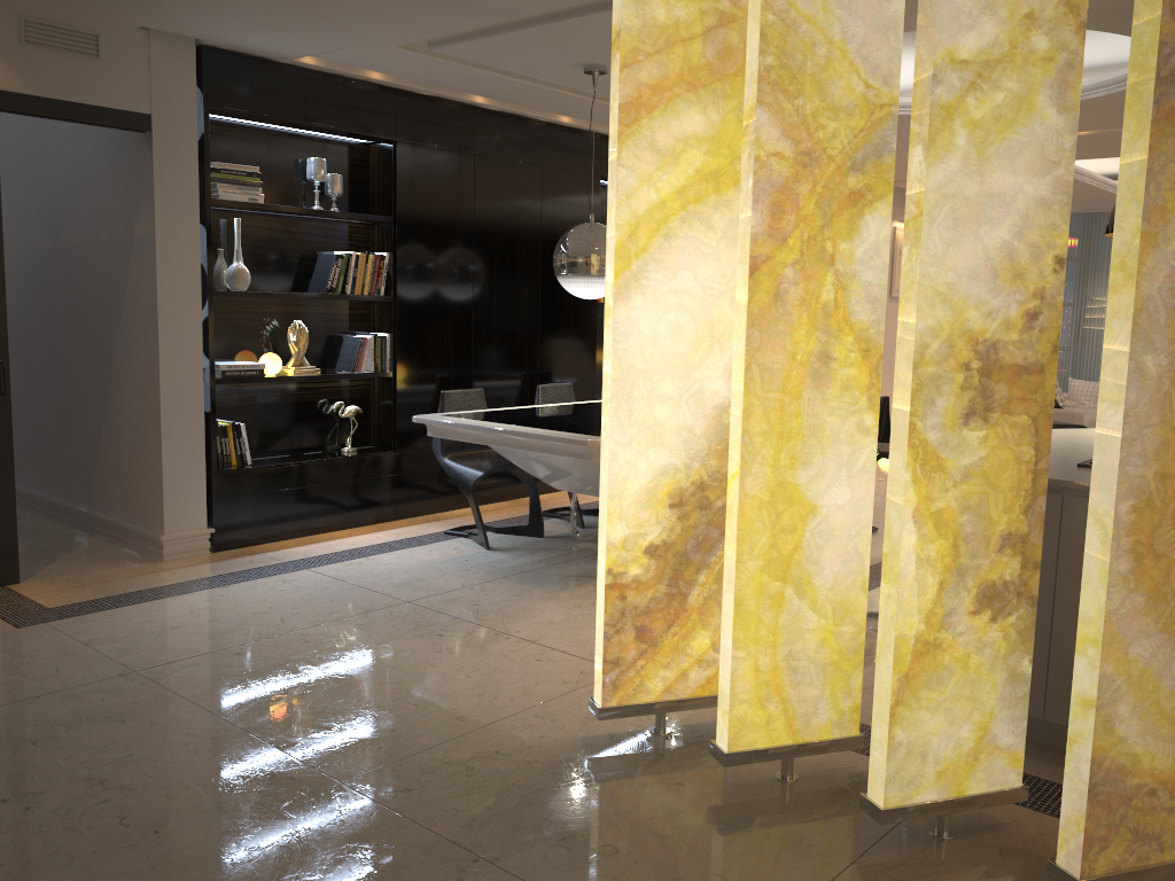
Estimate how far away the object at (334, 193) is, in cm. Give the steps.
Endpoints: (334, 172), (334, 211)
True size ≈ 22.8 cm
Size in the image = 211 - 172 = 39 px
Focal length ≈ 1020 px
Distance from the camera = focal length × true size / size in the image = 1020 × 22.8 / 39 = 596.3 cm
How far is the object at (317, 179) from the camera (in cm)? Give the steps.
Endpoints: (316, 156), (316, 209)
True size ≈ 30.7 cm
Size in the image = 209 - 156 = 53 px
Distance from the camera = focal length × true size / size in the image = 1020 × 30.7 / 53 = 590.8 cm
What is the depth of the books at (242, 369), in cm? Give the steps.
Endpoints: (215, 370), (264, 370)
True size ≈ 27.0 cm
Size in the image = 264 - 215 = 49 px
Distance from the camera = focal length × true size / size in the image = 1020 × 27.0 / 49 = 562.0 cm
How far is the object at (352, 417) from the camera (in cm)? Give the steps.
Endpoints: (352, 404), (344, 455)
True size ≈ 32.0 cm
Size in the image = √((352 - 344)² + (455 - 404)²) = 52 px
Distance from the camera = focal length × true size / size in the image = 1020 × 32.0 / 52 = 627.7 cm
